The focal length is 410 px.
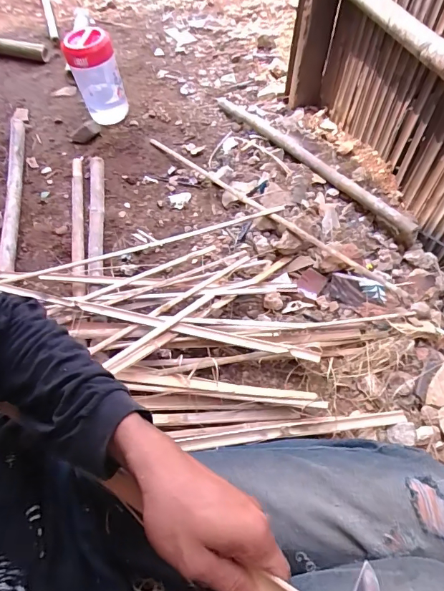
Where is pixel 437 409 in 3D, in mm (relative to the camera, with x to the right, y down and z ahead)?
(427, 226, 816)

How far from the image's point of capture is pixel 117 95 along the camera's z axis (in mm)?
1489

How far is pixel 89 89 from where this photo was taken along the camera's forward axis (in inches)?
58.23

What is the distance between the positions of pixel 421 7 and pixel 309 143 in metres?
0.46

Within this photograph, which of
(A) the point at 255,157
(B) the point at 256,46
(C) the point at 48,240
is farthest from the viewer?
(B) the point at 256,46

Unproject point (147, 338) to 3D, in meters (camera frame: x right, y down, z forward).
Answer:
(-0.163, 0.093, 0.898)

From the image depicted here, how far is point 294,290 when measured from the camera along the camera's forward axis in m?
1.03

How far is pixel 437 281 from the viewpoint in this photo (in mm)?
1004

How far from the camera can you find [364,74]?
47.67 inches

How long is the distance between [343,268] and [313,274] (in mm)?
76

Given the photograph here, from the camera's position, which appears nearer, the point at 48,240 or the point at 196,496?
the point at 196,496

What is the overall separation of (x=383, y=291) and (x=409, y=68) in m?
0.58

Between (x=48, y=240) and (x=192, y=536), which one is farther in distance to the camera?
(x=48, y=240)

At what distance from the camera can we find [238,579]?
0.963ft

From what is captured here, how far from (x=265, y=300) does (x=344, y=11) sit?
2.992 feet

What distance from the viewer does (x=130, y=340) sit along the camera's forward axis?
0.90 meters

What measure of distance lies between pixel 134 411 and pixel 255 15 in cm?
233.0

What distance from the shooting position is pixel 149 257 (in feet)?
3.72

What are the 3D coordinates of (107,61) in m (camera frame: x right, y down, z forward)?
(-0.387, -0.786, 1.384)

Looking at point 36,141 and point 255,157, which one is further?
point 36,141

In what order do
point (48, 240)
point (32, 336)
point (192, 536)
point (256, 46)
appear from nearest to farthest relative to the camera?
point (192, 536)
point (32, 336)
point (48, 240)
point (256, 46)

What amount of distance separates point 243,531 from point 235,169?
46.74 inches

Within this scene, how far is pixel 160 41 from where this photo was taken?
201.1 cm
